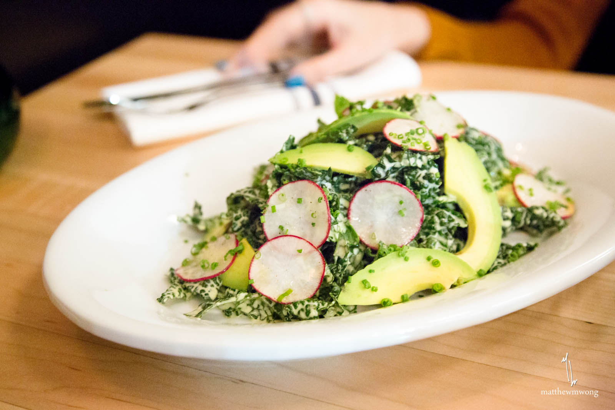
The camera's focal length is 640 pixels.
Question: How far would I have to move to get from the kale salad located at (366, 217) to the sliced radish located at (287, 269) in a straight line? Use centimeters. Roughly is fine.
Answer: 5 cm.

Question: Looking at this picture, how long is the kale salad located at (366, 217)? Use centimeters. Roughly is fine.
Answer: 19 cm.

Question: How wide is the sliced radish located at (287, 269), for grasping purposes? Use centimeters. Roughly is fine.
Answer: 4 cm.

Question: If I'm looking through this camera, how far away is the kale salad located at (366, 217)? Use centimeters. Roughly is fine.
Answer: 31 cm.

